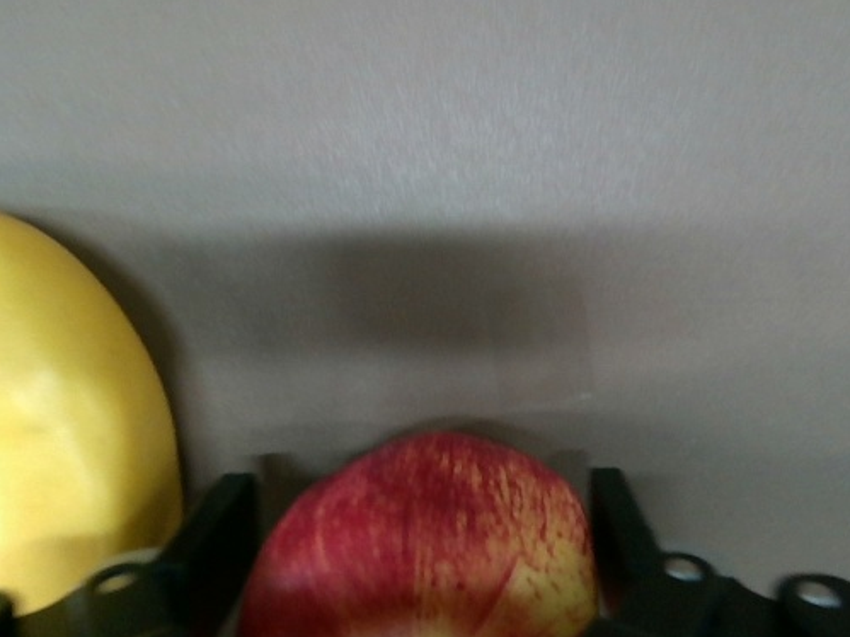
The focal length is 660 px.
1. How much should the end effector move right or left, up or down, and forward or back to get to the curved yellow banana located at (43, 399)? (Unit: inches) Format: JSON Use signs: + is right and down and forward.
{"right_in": -3.0, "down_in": -1.3, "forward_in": -1.1}
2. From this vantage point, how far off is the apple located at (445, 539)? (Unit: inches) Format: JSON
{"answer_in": 4.6}
